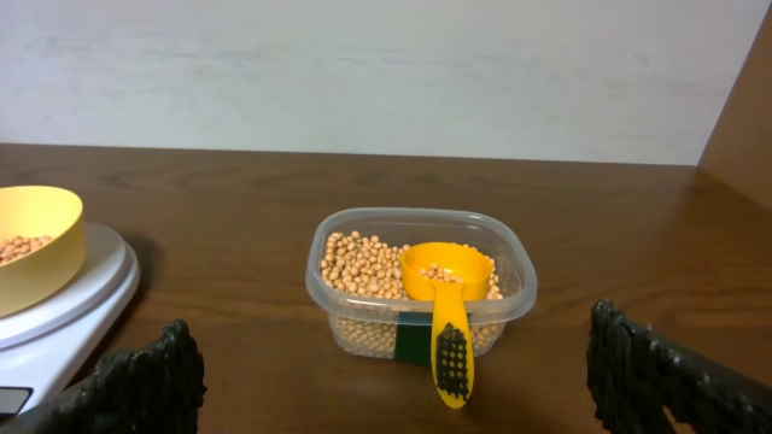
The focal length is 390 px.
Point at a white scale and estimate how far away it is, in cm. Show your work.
Location: (52, 333)
Edges: (33, 305), (89, 355)
Size in the image = √((89 - 33)² + (355 - 305)²) = 75 px
True size ≈ 5.2 cm
Depth = focal length × true size / size in the image = 390 × 5.2 / 75 = 27.0 cm
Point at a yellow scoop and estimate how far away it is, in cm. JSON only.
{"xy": [462, 263], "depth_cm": 31.2}
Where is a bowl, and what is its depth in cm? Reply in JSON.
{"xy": [41, 210], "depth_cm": 31.4}
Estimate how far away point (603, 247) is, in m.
0.437
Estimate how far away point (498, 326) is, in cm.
26.7
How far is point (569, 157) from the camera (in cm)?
64.3
